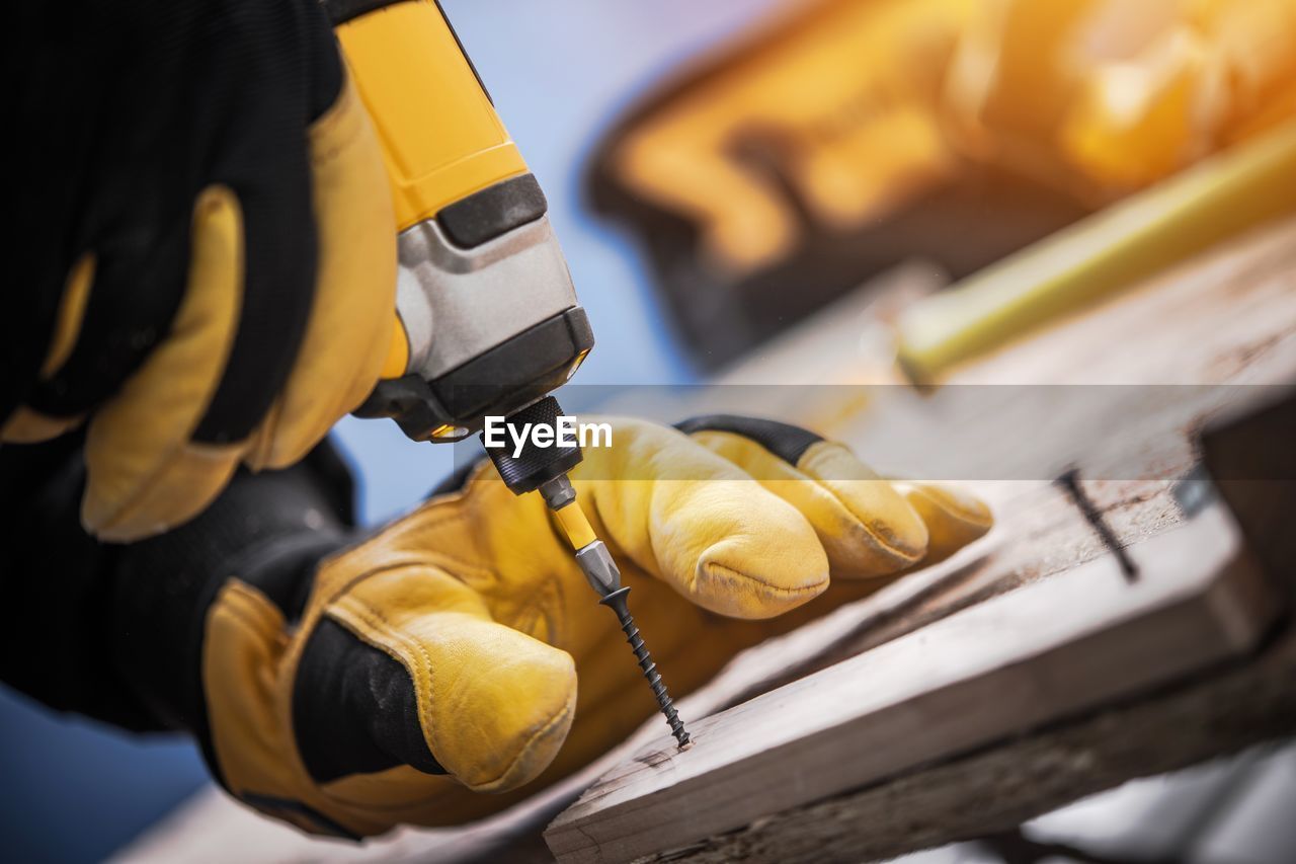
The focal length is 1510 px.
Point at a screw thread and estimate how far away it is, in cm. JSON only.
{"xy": [647, 663], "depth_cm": 42.2}
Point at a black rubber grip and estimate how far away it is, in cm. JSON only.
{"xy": [493, 212], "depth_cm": 40.3}
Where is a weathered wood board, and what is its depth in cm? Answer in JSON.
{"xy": [935, 696], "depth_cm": 33.2}
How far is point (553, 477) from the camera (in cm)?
41.8
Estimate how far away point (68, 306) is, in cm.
33.5
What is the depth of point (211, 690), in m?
0.523
